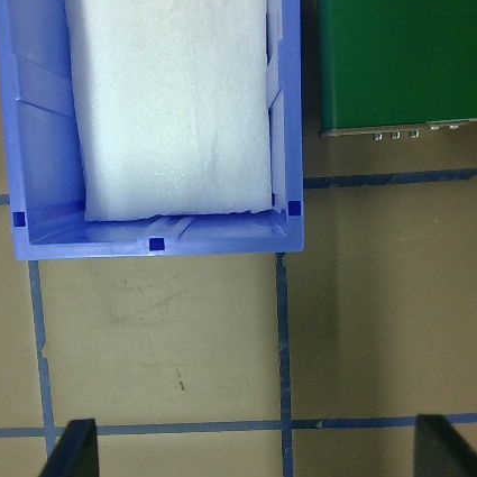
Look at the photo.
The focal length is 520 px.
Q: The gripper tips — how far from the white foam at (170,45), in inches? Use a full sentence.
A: Right now, the white foam at (170,45) is 14.3 in from the gripper tips.
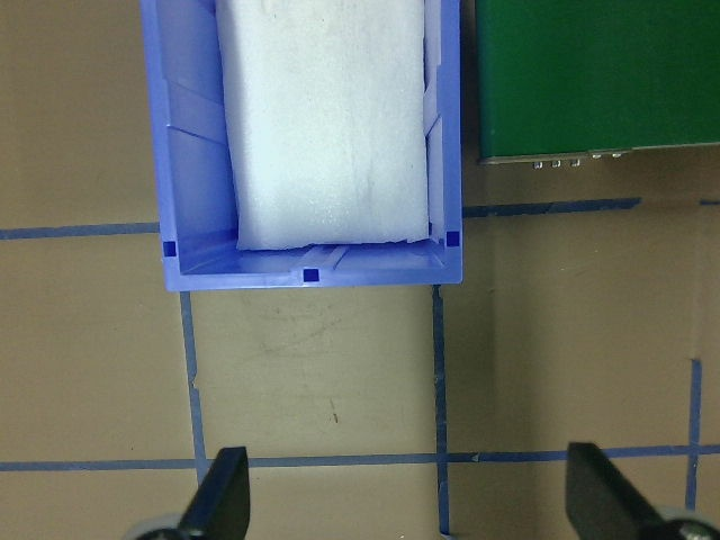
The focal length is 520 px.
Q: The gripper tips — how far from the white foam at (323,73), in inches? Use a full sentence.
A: Right now, the white foam at (323,73) is 13.9 in from the gripper tips.
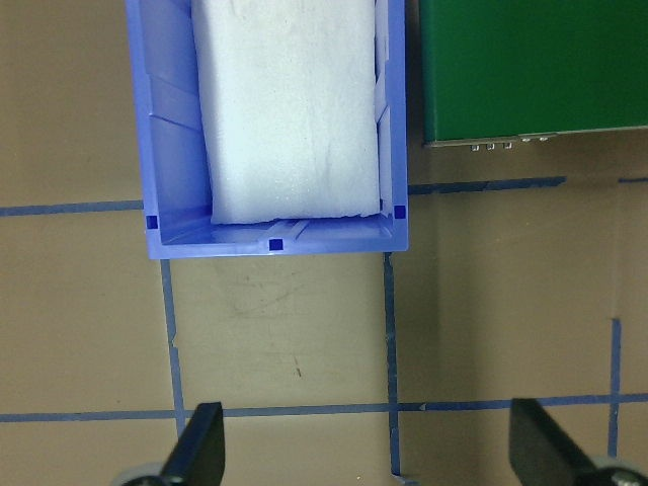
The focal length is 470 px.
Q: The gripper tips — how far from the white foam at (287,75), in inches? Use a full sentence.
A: Right now, the white foam at (287,75) is 14.1 in from the gripper tips.
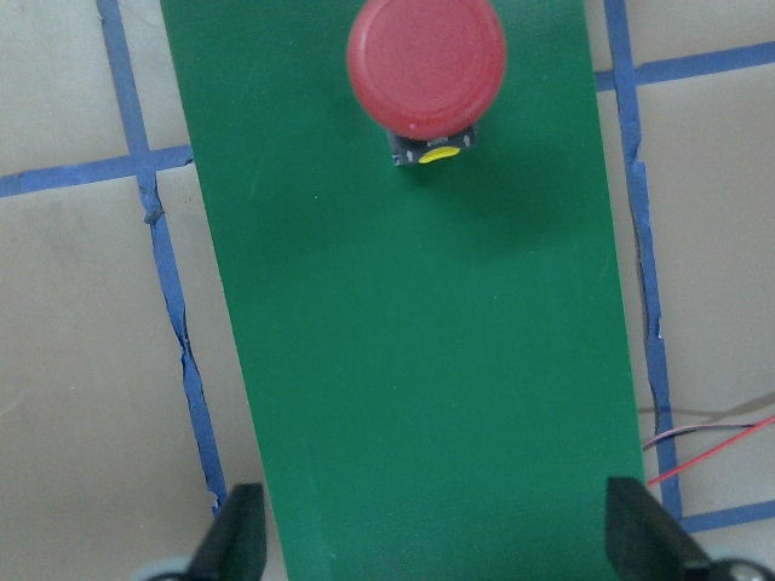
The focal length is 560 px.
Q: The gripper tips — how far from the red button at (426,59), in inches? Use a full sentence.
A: Right now, the red button at (426,59) is 4.8 in from the gripper tips.
